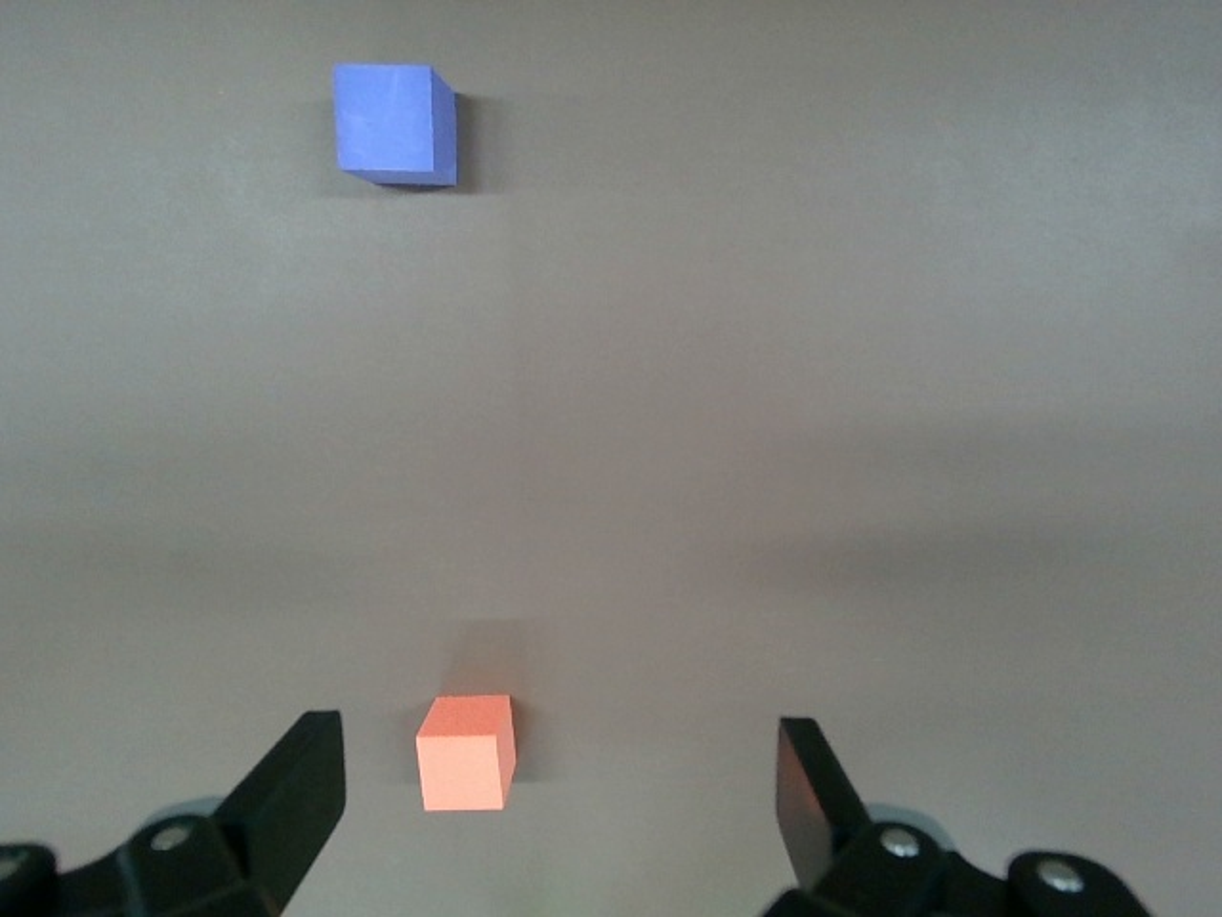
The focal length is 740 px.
Assuming the orange block at (464, 740) stays put, should the blue block at (396, 119) be carried down or up in the picture to reach it?
Down
If the gripper fingers can only open to 20 cm, is the orange block at (464, 740) narrow enough to fit between them? (Y/N)
Y
